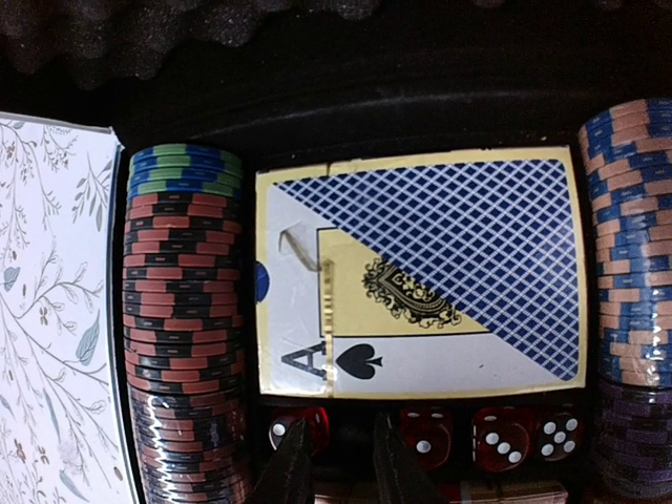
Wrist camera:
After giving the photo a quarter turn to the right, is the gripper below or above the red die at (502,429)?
above
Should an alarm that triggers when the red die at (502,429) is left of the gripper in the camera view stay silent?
yes
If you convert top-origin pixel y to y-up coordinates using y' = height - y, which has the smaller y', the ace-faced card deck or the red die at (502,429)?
the red die
